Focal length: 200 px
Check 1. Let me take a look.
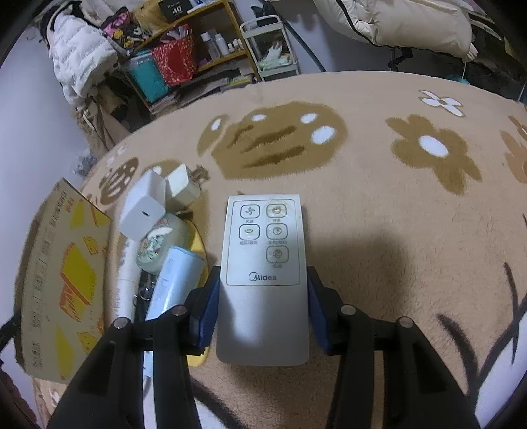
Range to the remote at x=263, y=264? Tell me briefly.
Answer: The remote at x=263, y=264 lies at roughly 109mm from the camera.
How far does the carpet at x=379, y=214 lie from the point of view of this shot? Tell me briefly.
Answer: The carpet at x=379, y=214 sits 133mm from the camera.
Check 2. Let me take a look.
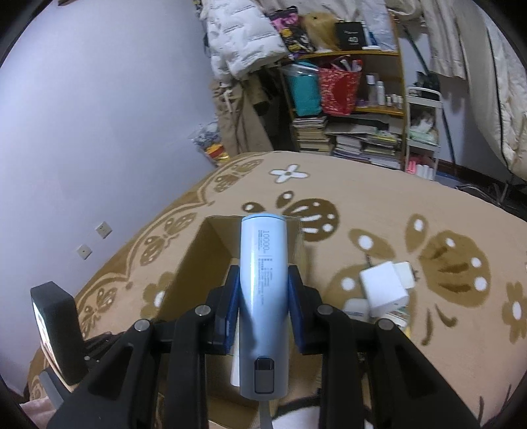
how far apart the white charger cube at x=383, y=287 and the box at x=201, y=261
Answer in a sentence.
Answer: From the white charger cube at x=383, y=287 to the box at x=201, y=261 it is 245mm.
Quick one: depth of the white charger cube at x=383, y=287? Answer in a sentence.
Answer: From the lens, the white charger cube at x=383, y=287 is about 207mm away.
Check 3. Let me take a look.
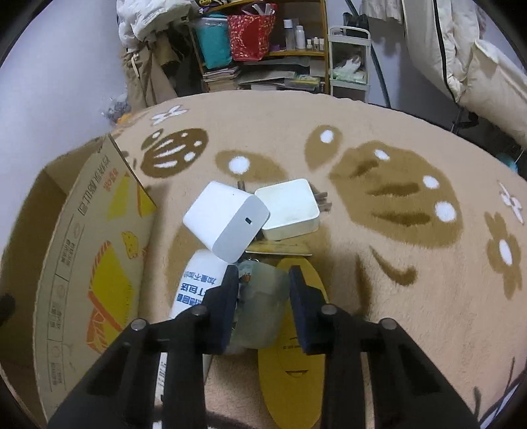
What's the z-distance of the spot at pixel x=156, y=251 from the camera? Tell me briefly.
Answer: The spot at pixel x=156, y=251 sits 179mm from the camera.
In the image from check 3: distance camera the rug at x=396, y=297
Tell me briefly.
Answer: The depth at the rug at x=396, y=297 is 125mm.
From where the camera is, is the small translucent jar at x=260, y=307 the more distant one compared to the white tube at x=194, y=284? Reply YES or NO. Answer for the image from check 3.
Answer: NO
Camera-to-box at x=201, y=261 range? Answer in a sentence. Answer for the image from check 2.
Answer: The distance between the lens and the box at x=201, y=261 is 271mm.
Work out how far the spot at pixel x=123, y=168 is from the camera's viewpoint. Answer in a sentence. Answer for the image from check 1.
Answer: From where the picture was taken, the spot at pixel x=123, y=168 is about 330mm away.
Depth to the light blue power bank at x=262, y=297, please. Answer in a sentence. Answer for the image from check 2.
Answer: The light blue power bank at x=262, y=297 has a depth from the camera of 98mm.
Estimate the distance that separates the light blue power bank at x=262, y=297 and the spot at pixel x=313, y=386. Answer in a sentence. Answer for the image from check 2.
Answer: Taking depth into account, the light blue power bank at x=262, y=297 and the spot at pixel x=313, y=386 are 198mm apart.
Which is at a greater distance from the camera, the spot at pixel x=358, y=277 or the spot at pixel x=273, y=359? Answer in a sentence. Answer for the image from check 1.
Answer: For the spot at pixel x=358, y=277 versus the spot at pixel x=273, y=359, the deeper object is the spot at pixel x=358, y=277.
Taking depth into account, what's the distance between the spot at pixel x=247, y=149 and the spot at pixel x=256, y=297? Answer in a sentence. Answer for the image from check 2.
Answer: The distance from the spot at pixel x=247, y=149 to the spot at pixel x=256, y=297 is 1295mm.
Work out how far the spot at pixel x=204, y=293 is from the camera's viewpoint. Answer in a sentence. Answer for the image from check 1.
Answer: Seen from the camera, the spot at pixel x=204, y=293 lies at a depth of 89mm.
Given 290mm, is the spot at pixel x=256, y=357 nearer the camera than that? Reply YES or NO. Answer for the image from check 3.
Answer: YES
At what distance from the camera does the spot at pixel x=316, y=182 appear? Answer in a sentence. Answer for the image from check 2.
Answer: The distance from the camera to the spot at pixel x=316, y=182 is 461mm.
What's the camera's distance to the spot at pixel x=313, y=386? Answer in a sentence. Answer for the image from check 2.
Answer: The spot at pixel x=313, y=386 has a depth from the camera of 183mm.
